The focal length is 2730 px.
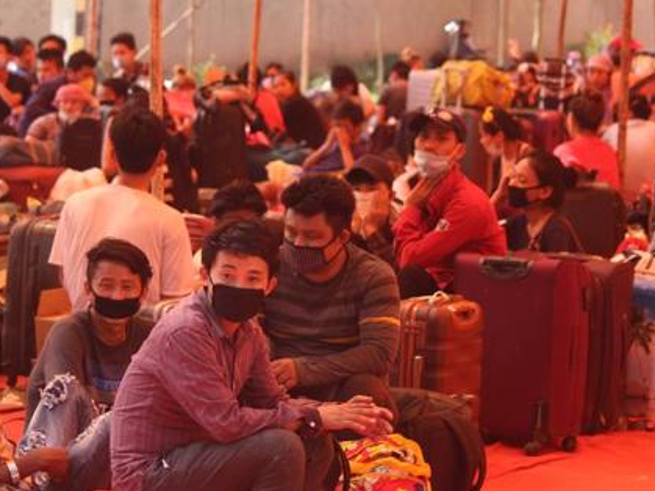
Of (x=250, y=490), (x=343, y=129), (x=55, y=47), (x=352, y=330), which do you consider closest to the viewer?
(x=250, y=490)

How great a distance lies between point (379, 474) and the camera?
787 centimetres

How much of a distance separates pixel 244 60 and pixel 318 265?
27.6m

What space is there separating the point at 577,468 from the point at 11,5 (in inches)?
849

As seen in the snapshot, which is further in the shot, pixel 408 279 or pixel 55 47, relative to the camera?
pixel 55 47

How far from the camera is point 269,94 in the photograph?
2116cm

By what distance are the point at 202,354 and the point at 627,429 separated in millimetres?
4345

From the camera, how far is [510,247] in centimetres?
1123

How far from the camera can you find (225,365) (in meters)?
6.94

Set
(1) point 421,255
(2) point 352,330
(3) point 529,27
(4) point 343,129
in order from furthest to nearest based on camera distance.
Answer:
(3) point 529,27 > (4) point 343,129 > (1) point 421,255 > (2) point 352,330

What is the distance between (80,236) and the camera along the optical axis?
941 cm

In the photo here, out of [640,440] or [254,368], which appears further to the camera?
[640,440]

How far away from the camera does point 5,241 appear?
13007 mm

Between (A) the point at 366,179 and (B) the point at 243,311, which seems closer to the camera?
(B) the point at 243,311

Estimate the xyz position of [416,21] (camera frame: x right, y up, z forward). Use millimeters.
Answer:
(1302, 3279, 39903)

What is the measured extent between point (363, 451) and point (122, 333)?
0.79m

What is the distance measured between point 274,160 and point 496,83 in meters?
2.04

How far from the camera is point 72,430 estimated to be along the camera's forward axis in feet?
25.0

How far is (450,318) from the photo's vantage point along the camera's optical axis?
9621 mm

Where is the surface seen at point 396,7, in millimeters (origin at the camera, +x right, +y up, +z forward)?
(990, 3431, 39284)

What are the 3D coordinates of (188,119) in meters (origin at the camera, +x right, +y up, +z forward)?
(-1.01, 0.91, 19.82)

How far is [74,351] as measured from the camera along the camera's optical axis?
310 inches

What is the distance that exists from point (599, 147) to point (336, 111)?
255 centimetres
